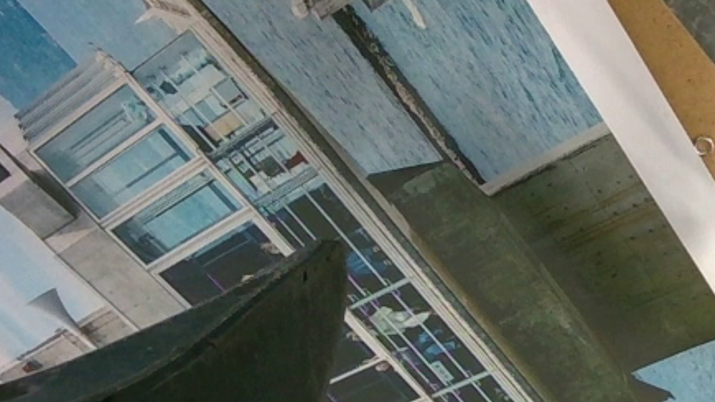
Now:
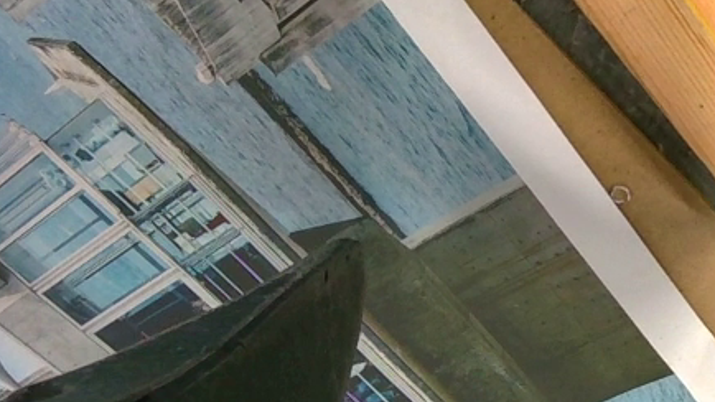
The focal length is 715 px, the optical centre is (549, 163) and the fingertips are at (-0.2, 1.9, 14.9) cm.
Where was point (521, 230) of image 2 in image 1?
[601, 179]
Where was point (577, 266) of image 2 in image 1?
[653, 217]
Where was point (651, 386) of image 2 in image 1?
[714, 344]
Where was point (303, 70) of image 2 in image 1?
[400, 6]
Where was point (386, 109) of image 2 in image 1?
[479, 50]
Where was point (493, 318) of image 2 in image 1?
[564, 269]
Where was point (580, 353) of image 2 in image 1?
[647, 307]
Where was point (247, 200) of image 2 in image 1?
[329, 139]
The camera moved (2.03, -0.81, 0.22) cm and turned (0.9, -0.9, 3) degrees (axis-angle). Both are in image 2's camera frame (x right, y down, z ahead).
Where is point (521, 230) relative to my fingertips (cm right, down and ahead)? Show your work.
Match in image 1: (601, 179)
Lens distortion: small
Without the rotation = (601, 179) rotated by (-0.9, 0.9, -3) degrees = (613, 187)
Disparity in x = 613 - 521 = 92 px
Pixels from centre = 613 - 549 = 64 px
Depth = (focal length · move right - pixels from centre · move ahead) / disparity = (715 · 2.03 - 64 · 0.22) / 92 = (1451.45 - 14.08) / 92 = 1437.37 / 92 = 15.6 cm
Right of the camera = (x - centre x) · depth / focal length = (521 - 549) · 15.6 / 715 = -0.6 cm
Down from the camera = (y - centre y) · depth / focal length = (230 - 163) · 15.6 / 715 = 1.5 cm
Offset = (right, down, depth) - fingertips = (-0.6, 1.5, 15.6) - (-0.2, 1.9, 14.9) = (-0.4, -0.4, 0.7) cm
Between the fingers? maybe
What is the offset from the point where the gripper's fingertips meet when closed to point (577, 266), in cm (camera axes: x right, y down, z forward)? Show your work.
Match in image 1: (653, 217)
Lens distortion: small
Without the rotation = (653, 217) rotated by (-0.9, 0.9, -3) degrees = (668, 223)
Disparity in x = 668 - 577 = 91 px
Pixels from centre = 668 - 549 = 119 px
Depth = (focal length · move right - pixels from centre · move ahead) / disparity = (715 · 2.03 - 119 · 0.22) / 91 = (1451.45 - 26.18) / 91 = 1425.27 / 91 = 15.7 cm
Right of the camera = (x - centre x) · depth / focal length = (577 - 549) · 15.7 / 715 = 0.6 cm
Down from the camera = (y - centre y) · depth / focal length = (266 - 163) · 15.7 / 715 = 2.3 cm
Offset = (right, down, depth) - fingertips = (0.6, 2.3, 15.7) - (-0.2, 1.9, 14.9) = (0.8, 0.4, 0.8) cm
Between the fingers? yes
